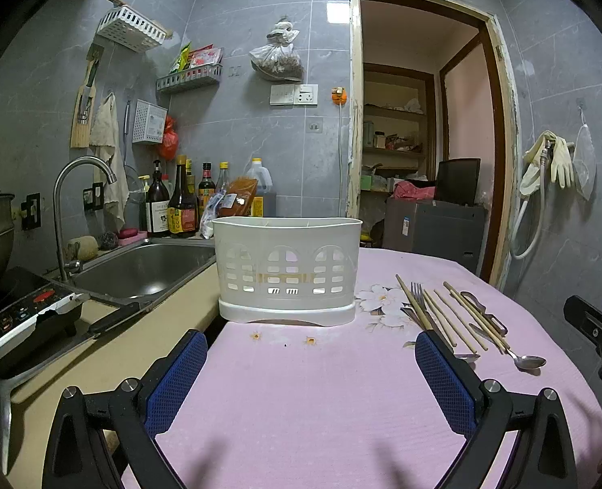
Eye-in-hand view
Okay, how far behind pixel (373, 311) does pixel (382, 185) sit?
165.4 cm.

Find the depth of pixel (376, 381).
19.8 cm.

Pixel (454, 137) closer than 300 cm to the lens?
Yes.

